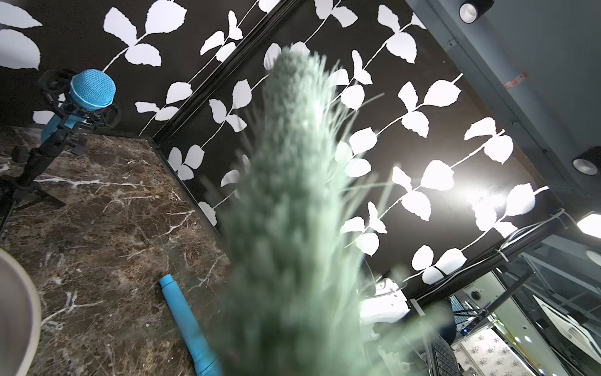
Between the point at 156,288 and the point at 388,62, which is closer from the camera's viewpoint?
the point at 156,288

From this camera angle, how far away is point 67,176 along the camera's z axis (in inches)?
18.30

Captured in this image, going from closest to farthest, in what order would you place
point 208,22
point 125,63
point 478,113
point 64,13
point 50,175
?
point 64,13 → point 50,175 → point 125,63 → point 208,22 → point 478,113

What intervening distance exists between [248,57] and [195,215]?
0.554 metres

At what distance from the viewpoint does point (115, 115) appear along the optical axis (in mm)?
383

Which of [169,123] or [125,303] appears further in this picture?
[169,123]

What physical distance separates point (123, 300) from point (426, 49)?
972 mm

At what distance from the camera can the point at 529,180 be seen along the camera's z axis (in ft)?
2.000

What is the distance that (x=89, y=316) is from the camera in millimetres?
358

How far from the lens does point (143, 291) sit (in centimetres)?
44.9

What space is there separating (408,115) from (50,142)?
0.799 metres

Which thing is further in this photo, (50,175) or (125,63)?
(125,63)

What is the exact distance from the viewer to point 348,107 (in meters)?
0.693

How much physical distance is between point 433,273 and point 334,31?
79.9cm

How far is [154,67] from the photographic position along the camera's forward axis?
58.8 cm

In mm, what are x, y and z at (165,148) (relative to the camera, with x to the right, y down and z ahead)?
(-523, -127, 853)

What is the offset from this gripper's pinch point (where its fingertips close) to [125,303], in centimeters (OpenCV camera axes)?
(-33.1, 17.2, 31.5)

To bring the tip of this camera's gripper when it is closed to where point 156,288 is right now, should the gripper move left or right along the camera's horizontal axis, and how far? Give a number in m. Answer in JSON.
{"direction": "left", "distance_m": 0.313}

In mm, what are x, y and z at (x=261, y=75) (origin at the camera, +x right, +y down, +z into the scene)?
(-121, -356, 756)

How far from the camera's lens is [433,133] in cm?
65.1

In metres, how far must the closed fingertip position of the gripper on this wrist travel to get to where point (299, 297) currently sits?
0.008

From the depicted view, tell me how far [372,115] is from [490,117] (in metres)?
0.329

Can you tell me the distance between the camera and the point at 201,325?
507mm

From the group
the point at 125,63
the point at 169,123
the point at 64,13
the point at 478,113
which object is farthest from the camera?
the point at 169,123

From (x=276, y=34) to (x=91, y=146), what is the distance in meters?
0.634

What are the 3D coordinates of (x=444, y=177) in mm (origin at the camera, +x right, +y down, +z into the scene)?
(463, -12, 653)

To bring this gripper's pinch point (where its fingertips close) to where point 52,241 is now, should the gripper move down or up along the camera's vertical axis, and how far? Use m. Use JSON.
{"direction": "down", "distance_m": 0.050}
